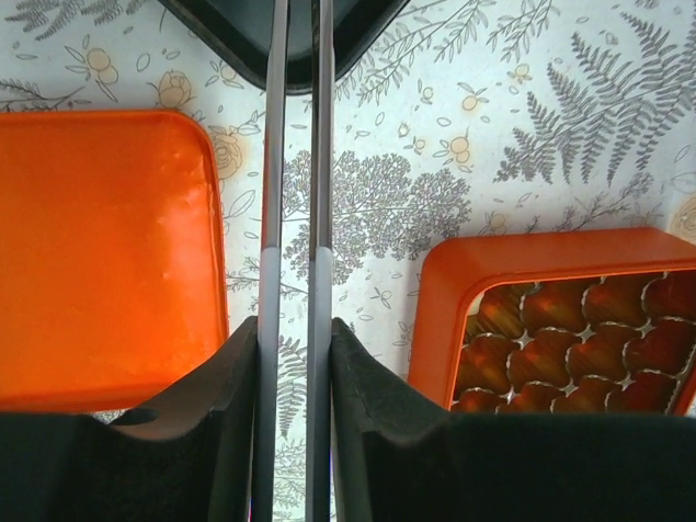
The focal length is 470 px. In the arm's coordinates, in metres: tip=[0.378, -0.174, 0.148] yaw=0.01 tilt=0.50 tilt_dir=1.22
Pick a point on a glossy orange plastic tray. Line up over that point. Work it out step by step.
Glossy orange plastic tray: pixel (34, 223)
Going straight down, the gripper lands at: (253, 201)
Error right in the image: about -0.122 m
Error up in the image: about -0.006 m
Image right, in the arm's axes = (cos(yaw), sin(yaw)) = (cos(0.01), sin(0.01)) = (1.000, 0.010)
Image up, in the arm's axes = (-sin(yaw), cos(yaw)) = (-0.010, 1.000)
Move = error right * image right + error up * image up = -0.122 * (1.000, 0.010) + (-0.006) * (-0.010, 1.000) = (-0.122, -0.007) m
New position = tip + move = (0.378, -0.174) + (-0.122, -0.007) = (0.256, -0.181) m
Length of the move = sqrt((-0.122)^2 + (-0.007)^2) = 0.122 m
Lined up to begin with (within 0.02 m)? 0.122 >= 0.02, so no
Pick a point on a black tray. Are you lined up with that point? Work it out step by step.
Black tray: pixel (227, 18)
Going straight down, the gripper lands at: (253, 201)
Error right in the image: about -0.010 m
Error up in the image: about 0.096 m
Image right, in the arm's axes = (cos(yaw), sin(yaw)) = (cos(0.01), sin(0.01)) = (1.000, 0.010)
Image up, in the arm's axes = (-sin(yaw), cos(yaw)) = (-0.010, 1.000)
Move = error right * image right + error up * image up = -0.010 * (1.000, 0.010) + 0.096 * (-0.010, 1.000) = (-0.011, 0.096) m
New position = tip + move = (0.378, -0.174) + (-0.011, 0.096) = (0.367, -0.078) m
Length of the move = sqrt((-0.011)^2 + 0.096^2) = 0.097 m
Lined up (within 0.02 m)? 0.097 >= 0.02, so no
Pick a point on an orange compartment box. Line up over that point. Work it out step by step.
Orange compartment box: pixel (572, 319)
Going straight down, the gripper lands at: (253, 201)
Error right in the image: about 0.193 m
Error up in the image: about -0.074 m
Image right, in the arm's axes = (cos(yaw), sin(yaw)) = (cos(0.01), sin(0.01)) = (1.000, 0.010)
Image up, in the arm's axes = (-sin(yaw), cos(yaw)) = (-0.010, 1.000)
Move = error right * image right + error up * image up = 0.193 * (1.000, 0.010) + (-0.074) * (-0.010, 1.000) = (0.194, -0.072) m
New position = tip + move = (0.378, -0.174) + (0.194, -0.072) = (0.572, -0.246) m
Length of the move = sqrt(0.194^2 + (-0.072)^2) = 0.207 m
Lined up to begin with (within 0.02 m)? 0.207 >= 0.02, so no
